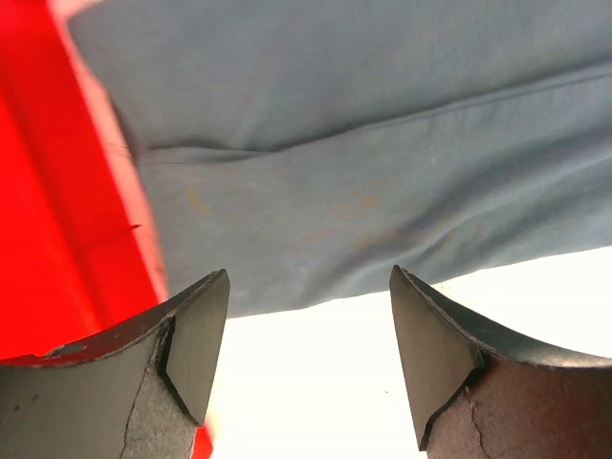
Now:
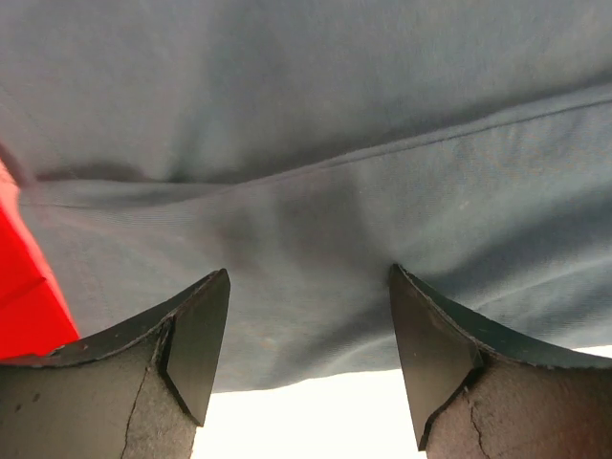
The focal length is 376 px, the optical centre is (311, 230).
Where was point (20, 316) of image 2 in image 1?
[127, 246]
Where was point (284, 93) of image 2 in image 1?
[324, 91]
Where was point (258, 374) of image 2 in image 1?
[293, 298]
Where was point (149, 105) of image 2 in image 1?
[237, 99]
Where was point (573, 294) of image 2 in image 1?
[506, 219]
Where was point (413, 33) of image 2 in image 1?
[400, 57]
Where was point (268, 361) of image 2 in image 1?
[301, 286]
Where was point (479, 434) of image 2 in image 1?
on the gripper
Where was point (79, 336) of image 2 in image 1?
[157, 273]
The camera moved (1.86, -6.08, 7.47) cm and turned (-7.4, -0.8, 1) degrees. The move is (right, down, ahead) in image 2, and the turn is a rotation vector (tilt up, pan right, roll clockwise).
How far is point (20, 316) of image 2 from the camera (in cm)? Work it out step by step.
In image 1: (127, 246)
Lens distortion: small
Corrected for the turn = (127, 246) rotated by (7.4, 0.8, -1) degrees = (133, 201)
Disparity in y = 201 - 316 = -115 px
Pixels from centre = 201 - 230 = -29 px
Depth = (focal length * move down - pixels from centre * move ahead) / disparity = (376 * (-6.08) - (-29) * 7.47) / (-115) = (-2286.08 - (-216.63)) / (-115) = -2069.45 / (-115) = 18.0 cm
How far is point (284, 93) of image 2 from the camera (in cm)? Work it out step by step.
In image 1: (324, 91)
Lens distortion: small
Corrected for the turn = (324, 91) rotated by (7.4, 0.8, -1) degrees = (327, 32)
Disparity in y = 32 - 93 = -61 px
Pixels from centre = 32 - 230 = -198 px
Depth = (focal length * move down - pixels from centre * move ahead) / disparity = (376 * (-6.08) - (-198) * 7.47) / (-61) = (-2286.08 - (-1479.06)) / (-61) = -807.02 / (-61) = 13.2 cm
